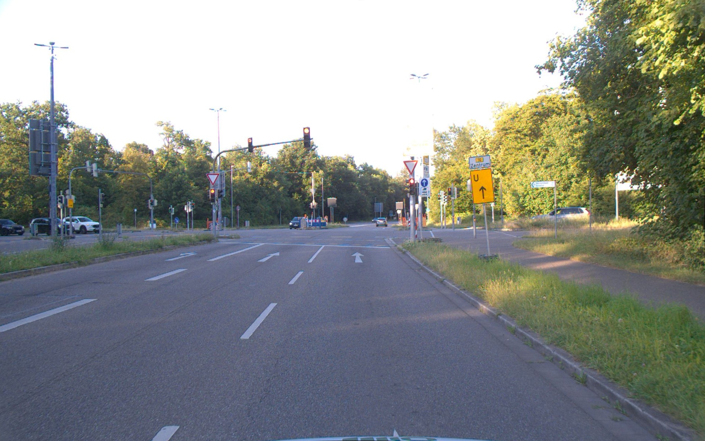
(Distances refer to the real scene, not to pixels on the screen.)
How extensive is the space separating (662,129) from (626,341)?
9.78m

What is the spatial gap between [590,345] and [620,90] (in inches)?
532

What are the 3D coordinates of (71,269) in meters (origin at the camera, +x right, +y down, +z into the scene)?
(-7.94, 1.39, 16.41)

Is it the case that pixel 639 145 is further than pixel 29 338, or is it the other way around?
pixel 639 145

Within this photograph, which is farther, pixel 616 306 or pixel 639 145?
pixel 639 145

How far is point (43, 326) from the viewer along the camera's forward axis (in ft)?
26.5

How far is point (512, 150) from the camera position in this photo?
77996mm

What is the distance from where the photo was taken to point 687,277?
11713mm

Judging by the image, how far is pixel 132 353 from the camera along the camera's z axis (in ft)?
21.5

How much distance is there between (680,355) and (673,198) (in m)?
11.3

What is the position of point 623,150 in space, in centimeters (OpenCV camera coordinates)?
(733, -175, 1639)

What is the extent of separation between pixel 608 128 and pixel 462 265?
8.34 meters

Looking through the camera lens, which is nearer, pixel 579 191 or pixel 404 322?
pixel 404 322

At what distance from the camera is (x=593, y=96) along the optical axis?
58.7ft

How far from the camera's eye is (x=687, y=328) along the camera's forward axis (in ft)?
21.3

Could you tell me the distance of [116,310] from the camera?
375 inches

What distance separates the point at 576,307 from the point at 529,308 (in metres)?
0.65

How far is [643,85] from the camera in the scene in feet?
52.3

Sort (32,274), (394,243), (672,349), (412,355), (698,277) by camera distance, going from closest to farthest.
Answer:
1. (672,349)
2. (412,355)
3. (698,277)
4. (32,274)
5. (394,243)

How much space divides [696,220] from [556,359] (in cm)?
982

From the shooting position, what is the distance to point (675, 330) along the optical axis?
6342 mm

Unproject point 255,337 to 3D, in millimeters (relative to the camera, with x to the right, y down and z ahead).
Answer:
(-1301, 1444, 7481)

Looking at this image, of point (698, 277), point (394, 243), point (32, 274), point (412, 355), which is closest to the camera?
point (412, 355)
